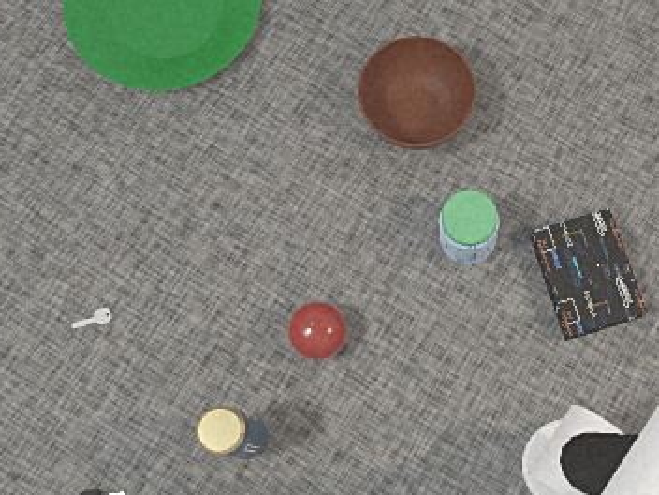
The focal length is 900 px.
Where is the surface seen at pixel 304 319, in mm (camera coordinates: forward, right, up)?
(1079, -28, -86)

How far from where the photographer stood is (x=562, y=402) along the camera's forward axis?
1.073 m

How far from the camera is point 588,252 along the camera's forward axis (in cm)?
108.4

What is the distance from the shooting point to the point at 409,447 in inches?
42.71

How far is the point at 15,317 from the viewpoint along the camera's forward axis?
3.919 feet

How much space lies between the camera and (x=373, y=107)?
118.5 cm

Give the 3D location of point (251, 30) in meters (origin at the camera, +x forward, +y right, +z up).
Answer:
(1.237, -0.098, 0.284)

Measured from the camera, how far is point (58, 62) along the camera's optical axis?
4.210ft

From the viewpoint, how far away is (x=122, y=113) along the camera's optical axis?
1.252 metres

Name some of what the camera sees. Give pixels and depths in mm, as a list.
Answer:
- plate (161, 0): 1285 mm
- box (586, 274): 1077 mm
- can (231, 434): 984 mm
- jar (468, 227): 1050 mm

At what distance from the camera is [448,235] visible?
1059mm
